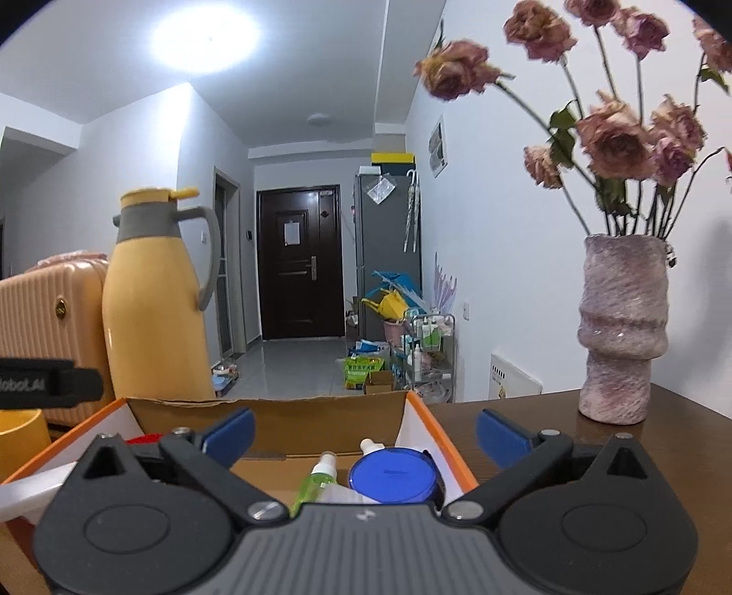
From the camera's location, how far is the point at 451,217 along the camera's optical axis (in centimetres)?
190.6

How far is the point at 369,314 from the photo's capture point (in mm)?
2965

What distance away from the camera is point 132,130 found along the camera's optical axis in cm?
211.1

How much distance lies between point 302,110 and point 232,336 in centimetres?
275.5

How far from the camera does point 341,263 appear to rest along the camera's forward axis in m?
4.572

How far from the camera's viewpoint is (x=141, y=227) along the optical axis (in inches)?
12.81

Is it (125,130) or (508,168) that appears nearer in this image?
(508,168)

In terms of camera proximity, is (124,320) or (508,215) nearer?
(124,320)

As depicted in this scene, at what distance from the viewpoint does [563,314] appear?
2.802 feet

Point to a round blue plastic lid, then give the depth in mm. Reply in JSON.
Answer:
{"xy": [394, 476], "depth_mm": 234}

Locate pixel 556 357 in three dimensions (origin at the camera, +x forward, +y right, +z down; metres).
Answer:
(0.896, 0.559, 0.079)

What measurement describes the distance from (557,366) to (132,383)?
1.005 m

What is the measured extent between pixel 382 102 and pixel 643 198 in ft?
10.016

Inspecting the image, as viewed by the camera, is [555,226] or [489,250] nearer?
[555,226]

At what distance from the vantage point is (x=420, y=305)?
7.200ft

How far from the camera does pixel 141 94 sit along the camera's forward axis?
6.603ft

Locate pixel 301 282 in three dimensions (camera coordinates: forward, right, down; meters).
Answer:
(4.591, -0.900, -0.657)

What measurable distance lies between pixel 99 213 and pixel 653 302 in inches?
137.42
